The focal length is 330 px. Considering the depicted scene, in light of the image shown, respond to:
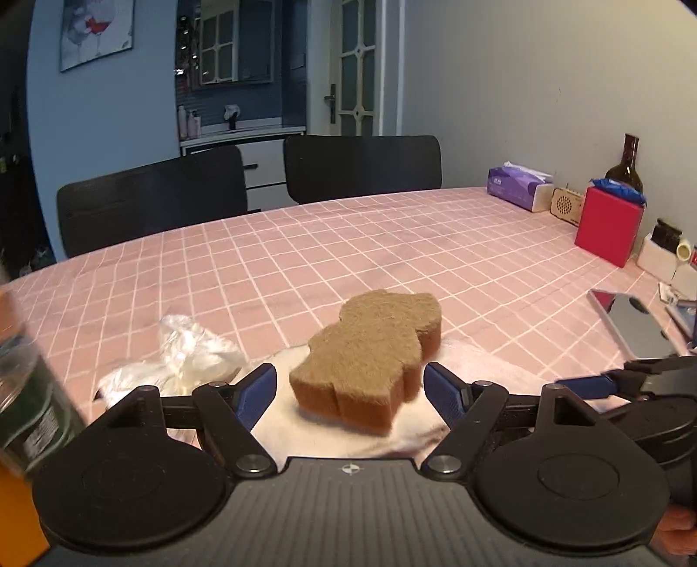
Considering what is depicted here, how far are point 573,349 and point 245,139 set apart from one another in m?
1.926

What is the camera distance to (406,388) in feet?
0.610

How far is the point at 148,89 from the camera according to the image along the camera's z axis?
3.986 ft

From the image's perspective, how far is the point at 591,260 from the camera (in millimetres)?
475

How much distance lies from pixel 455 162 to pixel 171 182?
85.8 cm

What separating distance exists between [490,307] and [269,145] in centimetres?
180.6

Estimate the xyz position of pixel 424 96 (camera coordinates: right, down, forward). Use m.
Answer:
(0.256, -0.699, 1.003)

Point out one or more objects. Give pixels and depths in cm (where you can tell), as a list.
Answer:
- pink checked table (393,244): 47.9 cm
- white cloth (306,429)
- brown sponge (370,362)
- bottle (25,405)

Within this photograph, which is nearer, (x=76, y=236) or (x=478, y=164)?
(x=76, y=236)

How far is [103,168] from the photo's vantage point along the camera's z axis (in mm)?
1282

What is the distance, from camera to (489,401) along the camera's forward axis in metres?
0.086

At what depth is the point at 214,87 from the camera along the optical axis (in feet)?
5.994

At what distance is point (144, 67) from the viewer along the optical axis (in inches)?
44.65

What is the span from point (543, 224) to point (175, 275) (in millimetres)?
702

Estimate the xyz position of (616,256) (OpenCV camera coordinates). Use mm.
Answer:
(492, -64, 460)

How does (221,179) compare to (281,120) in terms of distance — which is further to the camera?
(281,120)

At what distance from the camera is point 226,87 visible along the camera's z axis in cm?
187.4

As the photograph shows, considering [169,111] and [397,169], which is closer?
[397,169]
